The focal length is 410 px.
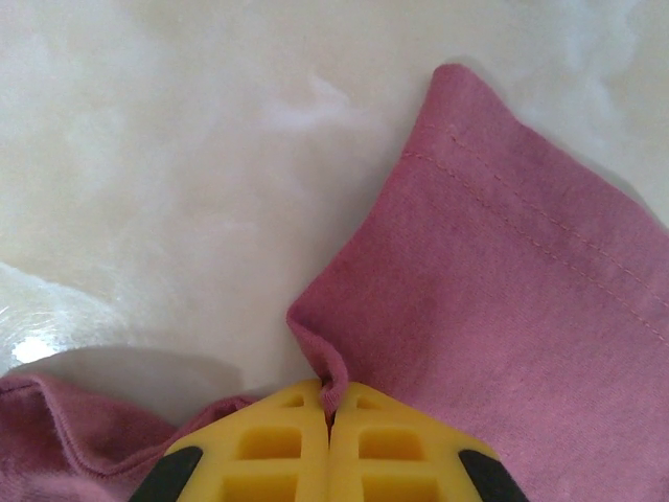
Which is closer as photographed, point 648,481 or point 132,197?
point 132,197

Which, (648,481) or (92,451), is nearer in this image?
(92,451)

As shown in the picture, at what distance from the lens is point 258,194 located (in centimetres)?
8.6

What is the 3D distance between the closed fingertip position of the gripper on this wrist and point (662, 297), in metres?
0.081

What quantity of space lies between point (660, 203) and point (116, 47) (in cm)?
12.4

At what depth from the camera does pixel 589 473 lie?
0.103m

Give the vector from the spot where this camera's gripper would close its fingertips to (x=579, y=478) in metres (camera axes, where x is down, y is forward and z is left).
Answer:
(0.023, 0.010, -0.063)

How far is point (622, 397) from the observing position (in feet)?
0.324

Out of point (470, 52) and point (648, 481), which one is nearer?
point (470, 52)

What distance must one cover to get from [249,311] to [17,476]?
58 mm

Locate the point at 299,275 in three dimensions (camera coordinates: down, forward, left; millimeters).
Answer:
(5, 90, 6)

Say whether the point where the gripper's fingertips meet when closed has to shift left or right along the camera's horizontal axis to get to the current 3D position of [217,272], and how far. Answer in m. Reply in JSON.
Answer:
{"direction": "left", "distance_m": 0.024}

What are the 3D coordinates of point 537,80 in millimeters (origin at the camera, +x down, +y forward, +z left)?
(-38, 88, -45)

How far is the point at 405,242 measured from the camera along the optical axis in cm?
8.8

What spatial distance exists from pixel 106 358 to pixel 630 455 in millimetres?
129

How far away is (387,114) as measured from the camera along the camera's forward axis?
8.6 centimetres

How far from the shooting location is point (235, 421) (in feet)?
0.239

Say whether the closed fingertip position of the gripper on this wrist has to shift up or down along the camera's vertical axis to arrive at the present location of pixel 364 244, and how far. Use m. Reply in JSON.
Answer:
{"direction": "up", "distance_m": 0.036}

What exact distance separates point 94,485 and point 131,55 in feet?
0.286

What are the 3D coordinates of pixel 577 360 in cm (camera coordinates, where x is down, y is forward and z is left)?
(2.5, 9.6, -5.9)

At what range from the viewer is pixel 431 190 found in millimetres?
86

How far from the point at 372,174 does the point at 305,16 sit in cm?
3.4

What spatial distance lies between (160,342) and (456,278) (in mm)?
66

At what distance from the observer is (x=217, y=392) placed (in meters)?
0.094

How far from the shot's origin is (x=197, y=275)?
88 mm
